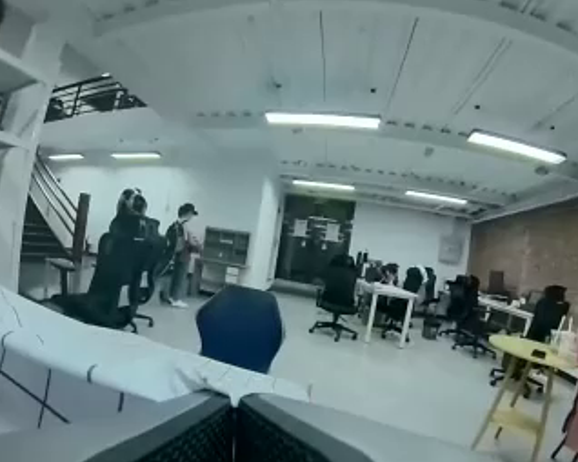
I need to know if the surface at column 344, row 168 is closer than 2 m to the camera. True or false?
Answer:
false
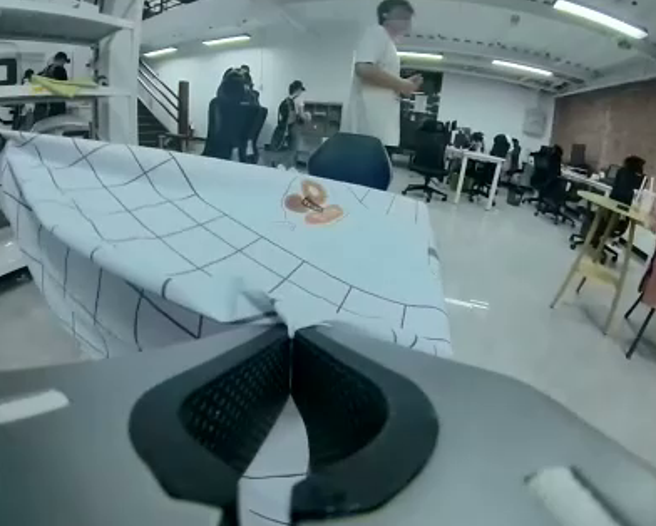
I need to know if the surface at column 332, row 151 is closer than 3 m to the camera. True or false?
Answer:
true
